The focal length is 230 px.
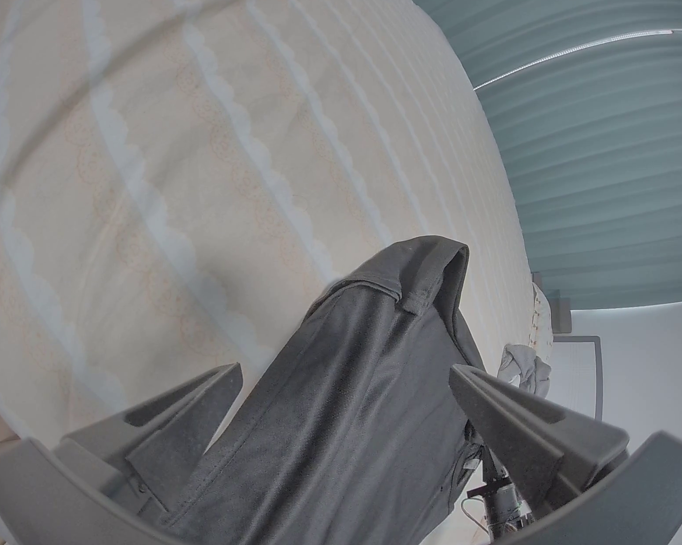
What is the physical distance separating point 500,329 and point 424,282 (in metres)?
0.480

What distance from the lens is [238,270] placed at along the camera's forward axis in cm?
12.6

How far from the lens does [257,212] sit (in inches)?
5.32

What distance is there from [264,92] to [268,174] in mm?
71

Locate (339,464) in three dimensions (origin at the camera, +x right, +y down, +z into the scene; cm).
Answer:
(-0.2, 16.0, 15.6)

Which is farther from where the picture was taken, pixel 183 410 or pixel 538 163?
pixel 538 163

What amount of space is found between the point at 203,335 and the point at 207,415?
5.4 cm

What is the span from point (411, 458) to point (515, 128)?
1.570 metres

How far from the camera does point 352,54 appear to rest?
0.206 metres

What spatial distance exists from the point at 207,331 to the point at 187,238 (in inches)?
2.03

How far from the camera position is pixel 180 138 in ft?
0.339

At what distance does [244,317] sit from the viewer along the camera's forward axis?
0.127 m

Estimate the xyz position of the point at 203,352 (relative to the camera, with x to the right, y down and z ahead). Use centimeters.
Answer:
(-7.5, 4.5, 11.0)

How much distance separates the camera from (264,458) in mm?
119

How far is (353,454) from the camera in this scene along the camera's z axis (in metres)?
0.166

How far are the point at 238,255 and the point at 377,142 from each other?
18.6cm

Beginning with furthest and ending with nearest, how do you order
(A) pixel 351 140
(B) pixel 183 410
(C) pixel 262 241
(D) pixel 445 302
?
1. (D) pixel 445 302
2. (A) pixel 351 140
3. (C) pixel 262 241
4. (B) pixel 183 410

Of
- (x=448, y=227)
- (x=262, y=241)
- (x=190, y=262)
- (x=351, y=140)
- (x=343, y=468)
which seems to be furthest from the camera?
(x=448, y=227)

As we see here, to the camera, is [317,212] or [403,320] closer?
[317,212]

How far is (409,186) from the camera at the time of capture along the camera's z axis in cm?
25.0

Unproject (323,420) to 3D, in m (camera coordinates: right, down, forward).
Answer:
(-0.013, 0.108, 0.150)

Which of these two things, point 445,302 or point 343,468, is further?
point 445,302

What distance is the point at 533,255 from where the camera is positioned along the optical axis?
1.291 m
